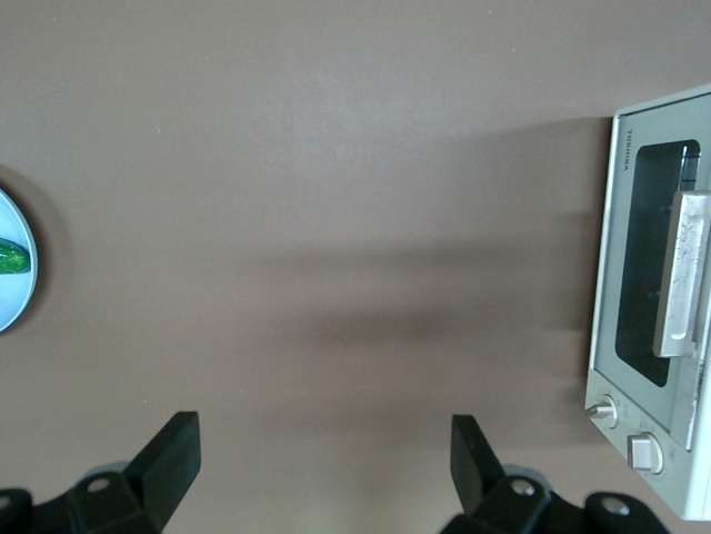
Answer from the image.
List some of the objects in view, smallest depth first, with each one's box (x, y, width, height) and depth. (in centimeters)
1. toy toaster oven: [585, 86, 126, 435], 41.4 cm
2. green cucumber: [0, 238, 30, 37], 51.9 cm
3. light blue plate: [0, 190, 38, 142], 54.2 cm

